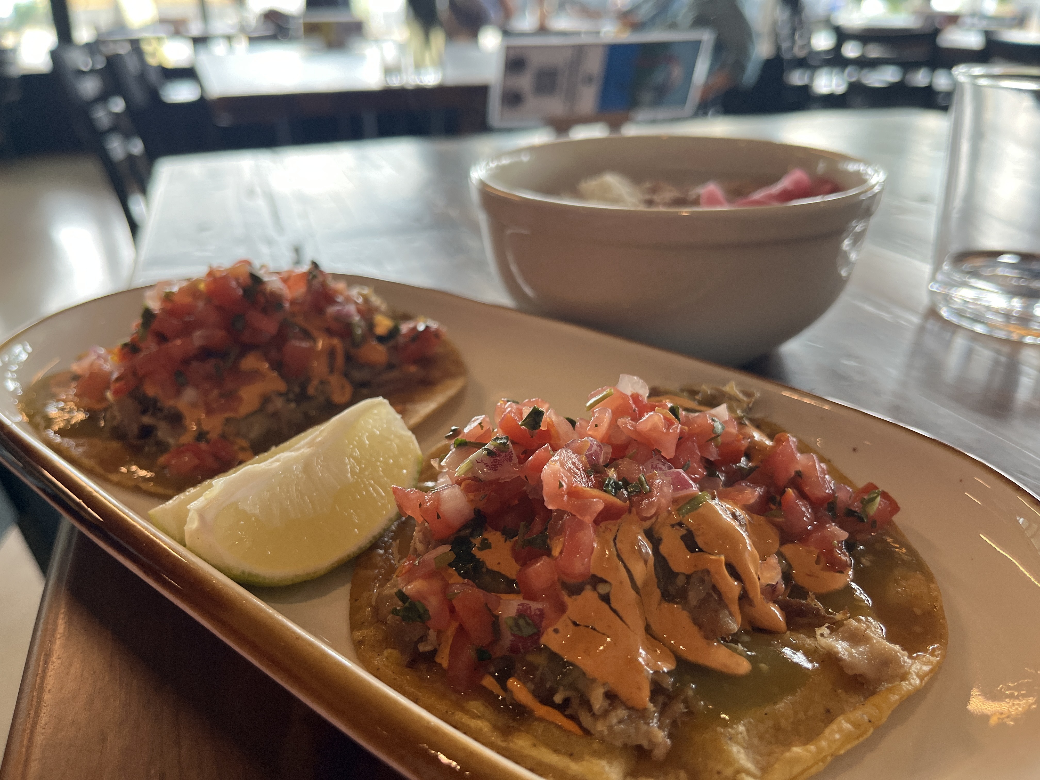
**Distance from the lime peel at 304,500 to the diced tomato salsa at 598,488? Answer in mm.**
Just about 67 millimetres.

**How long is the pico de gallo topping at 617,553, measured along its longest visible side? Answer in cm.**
I'd put the pico de gallo topping at 617,553 at 9.6 centimetres.

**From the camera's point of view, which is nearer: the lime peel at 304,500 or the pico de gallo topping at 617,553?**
The closer one is the pico de gallo topping.

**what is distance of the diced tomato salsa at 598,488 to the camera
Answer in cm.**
It's 16.5 centimetres away.

